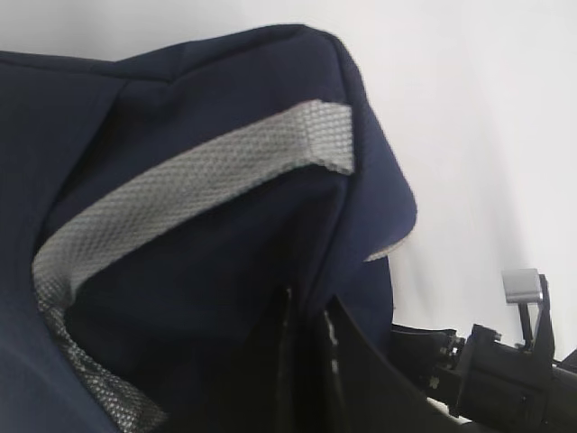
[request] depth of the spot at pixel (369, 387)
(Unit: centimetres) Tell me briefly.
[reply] The spot at pixel (369, 387) appears at a camera distance of 7.2 centimetres.
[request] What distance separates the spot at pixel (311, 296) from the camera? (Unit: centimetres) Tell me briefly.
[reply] The spot at pixel (311, 296) has a depth from the camera of 10.5 centimetres.
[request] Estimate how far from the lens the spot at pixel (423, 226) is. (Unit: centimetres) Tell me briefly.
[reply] The spot at pixel (423, 226) appears at a camera distance of 42.3 centimetres.
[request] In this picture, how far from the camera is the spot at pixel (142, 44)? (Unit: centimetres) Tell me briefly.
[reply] The depth of the spot at pixel (142, 44) is 29.9 centimetres.
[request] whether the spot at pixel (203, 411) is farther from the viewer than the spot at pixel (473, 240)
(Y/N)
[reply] N
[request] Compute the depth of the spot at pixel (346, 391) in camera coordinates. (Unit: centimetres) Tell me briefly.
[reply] From the lens, the spot at pixel (346, 391) is about 7.1 centimetres away.
